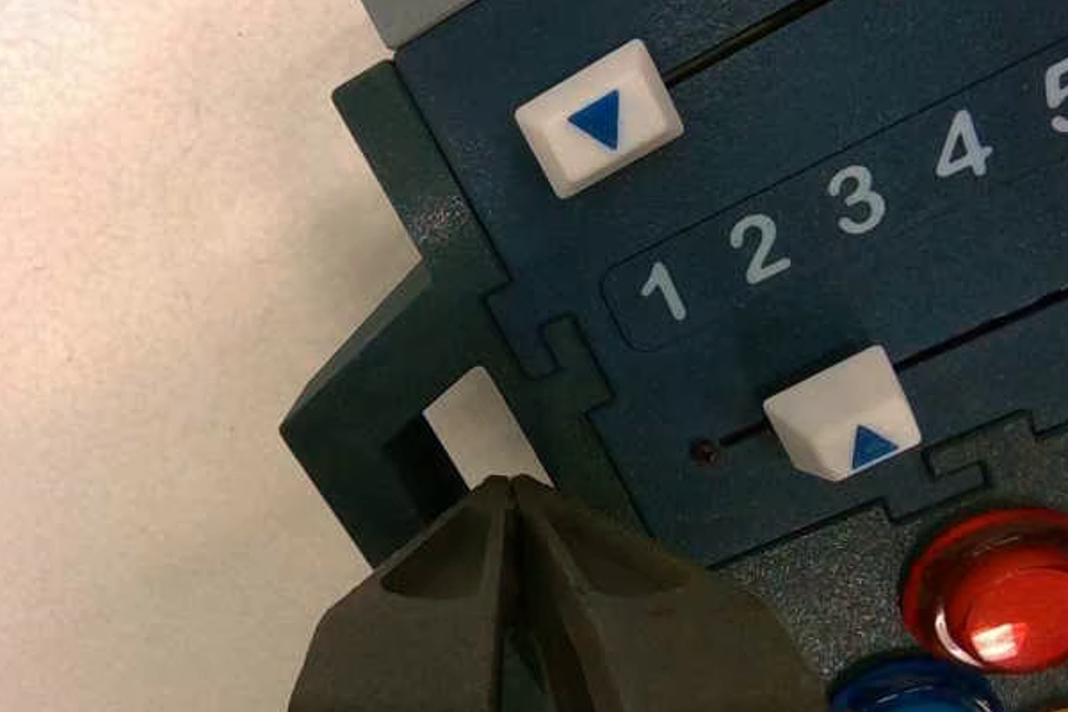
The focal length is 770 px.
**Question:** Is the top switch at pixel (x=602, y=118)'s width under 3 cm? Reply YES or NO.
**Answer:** YES

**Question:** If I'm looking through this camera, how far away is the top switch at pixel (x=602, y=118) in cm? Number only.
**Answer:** 9.5

